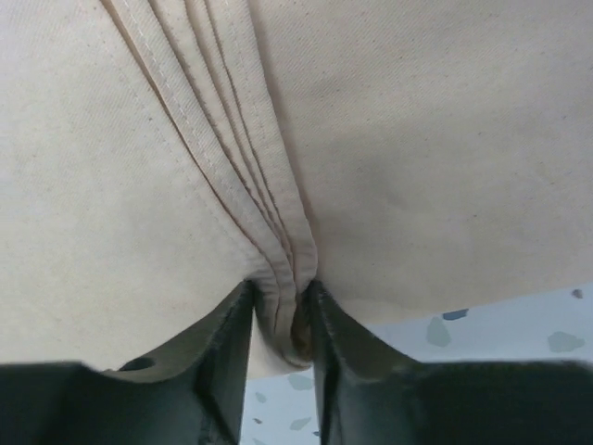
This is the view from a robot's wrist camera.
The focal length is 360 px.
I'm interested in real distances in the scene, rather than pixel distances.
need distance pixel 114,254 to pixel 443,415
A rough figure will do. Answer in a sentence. The segment joining pixel 114,254 and pixel 443,415 has a length of 6 inches.
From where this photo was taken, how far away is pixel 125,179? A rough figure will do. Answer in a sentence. Pixel 125,179 appears at a camera distance of 5 inches.
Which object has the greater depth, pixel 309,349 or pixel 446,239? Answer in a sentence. Ranking pixel 309,349 and pixel 446,239 by depth, the farther comes out as pixel 309,349.
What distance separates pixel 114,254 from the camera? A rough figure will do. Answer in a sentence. The distance from the camera to pixel 114,254 comes out to 6 inches.
